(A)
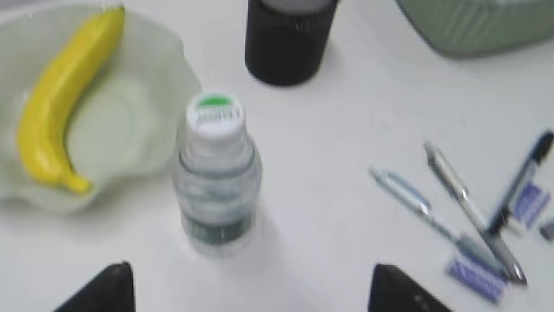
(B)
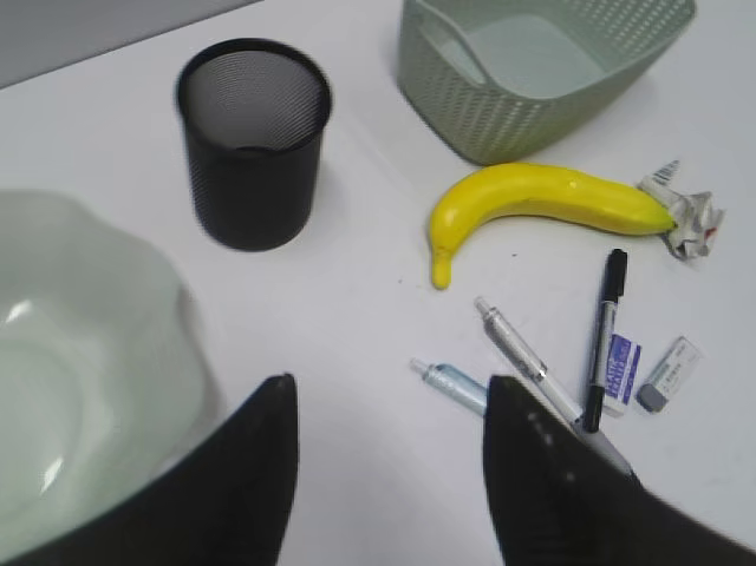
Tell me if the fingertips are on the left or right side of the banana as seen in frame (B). left
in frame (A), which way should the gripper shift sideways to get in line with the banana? left
